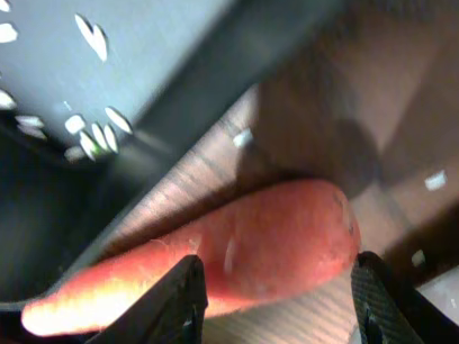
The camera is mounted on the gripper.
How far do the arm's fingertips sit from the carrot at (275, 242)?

Around 0.8 cm to the carrot at (275, 242).

